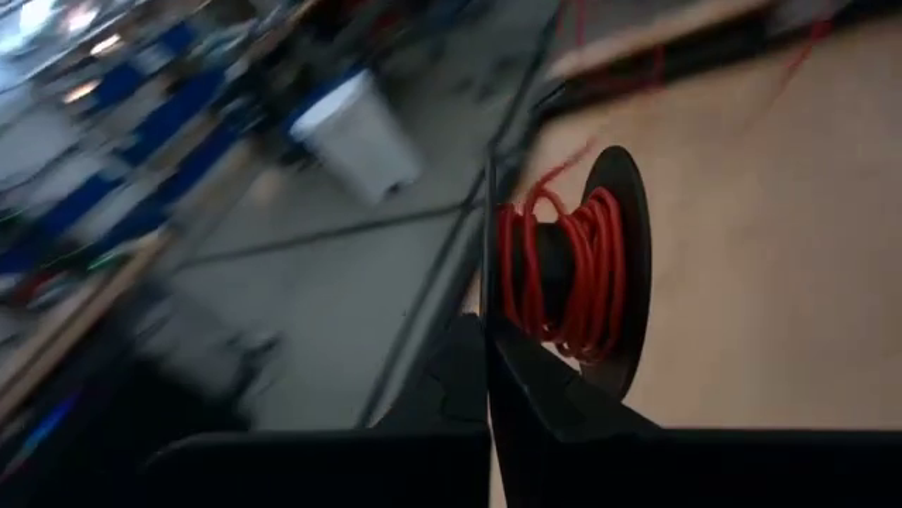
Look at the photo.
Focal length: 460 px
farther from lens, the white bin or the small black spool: The white bin.
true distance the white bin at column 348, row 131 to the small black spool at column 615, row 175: 8 feet.
